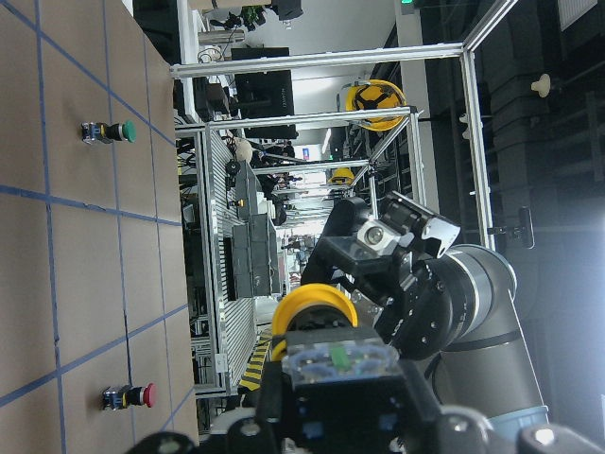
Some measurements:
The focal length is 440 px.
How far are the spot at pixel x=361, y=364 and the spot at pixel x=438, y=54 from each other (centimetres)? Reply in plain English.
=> The straight-line distance between the spot at pixel x=361, y=364 and the spot at pixel x=438, y=54 is 140.6 cm.
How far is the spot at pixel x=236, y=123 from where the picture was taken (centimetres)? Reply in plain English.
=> From where the picture was taken, the spot at pixel x=236, y=123 is about 198.5 cm away.
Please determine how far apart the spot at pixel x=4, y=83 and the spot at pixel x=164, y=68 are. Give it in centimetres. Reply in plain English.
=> As the crow flies, the spot at pixel x=4, y=83 to the spot at pixel x=164, y=68 is 78.6 cm.
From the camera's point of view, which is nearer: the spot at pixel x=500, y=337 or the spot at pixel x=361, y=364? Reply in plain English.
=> Between the spot at pixel x=500, y=337 and the spot at pixel x=361, y=364, the lens is nearest to the spot at pixel x=361, y=364.
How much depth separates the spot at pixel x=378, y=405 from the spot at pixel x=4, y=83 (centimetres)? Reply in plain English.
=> The difference in camera distance, the spot at pixel x=4, y=83 minus the spot at pixel x=378, y=405, is 40.6 cm.
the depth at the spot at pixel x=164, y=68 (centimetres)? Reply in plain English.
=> Relative to the camera, the spot at pixel x=164, y=68 sits at a depth of 126.2 cm.
